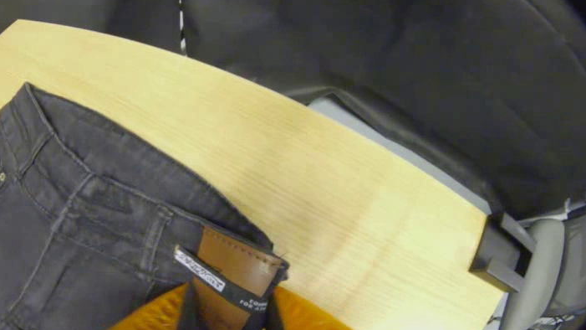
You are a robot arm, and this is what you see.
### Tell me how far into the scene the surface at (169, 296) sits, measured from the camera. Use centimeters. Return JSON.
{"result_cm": 10.7}

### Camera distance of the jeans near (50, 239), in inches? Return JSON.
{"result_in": 4.7}

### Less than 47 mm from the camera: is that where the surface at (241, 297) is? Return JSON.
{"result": false}

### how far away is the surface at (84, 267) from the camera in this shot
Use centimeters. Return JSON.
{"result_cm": 12.0}

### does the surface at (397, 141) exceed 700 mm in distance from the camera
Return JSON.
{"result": true}

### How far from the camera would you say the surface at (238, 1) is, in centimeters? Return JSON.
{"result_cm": 62.6}

